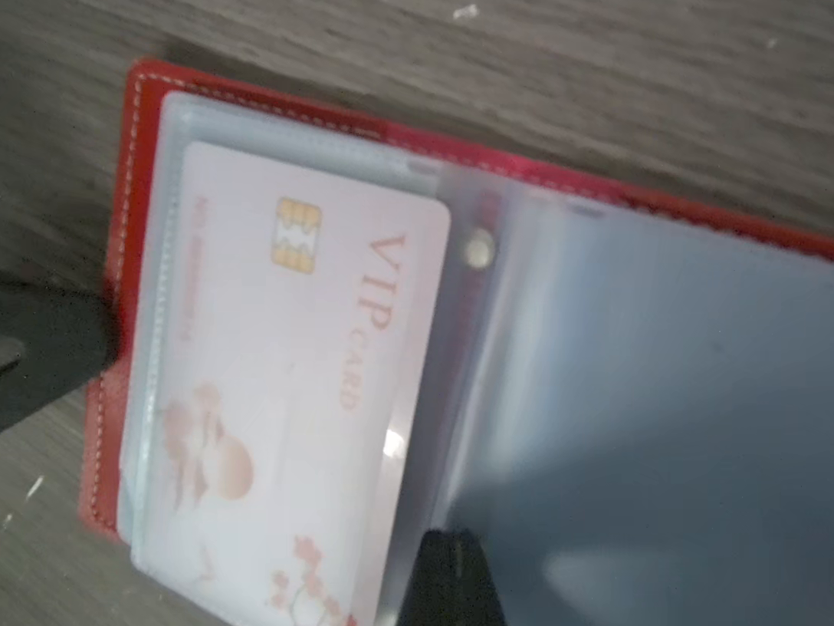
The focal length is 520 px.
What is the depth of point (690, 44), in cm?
7.7
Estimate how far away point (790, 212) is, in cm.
7.6
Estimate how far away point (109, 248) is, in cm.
11.4
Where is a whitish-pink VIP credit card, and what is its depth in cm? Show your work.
Pixel: (301, 371)
Edges: (232, 623), (317, 170)
Apparent size = sqrt((317 - 232)^2 + (623 - 170)^2) = 461 px
Physical size: about 8.4 cm
Distance = focal length * physical size / apparent size = 520 * 8.4 / 461 = 9.5 cm
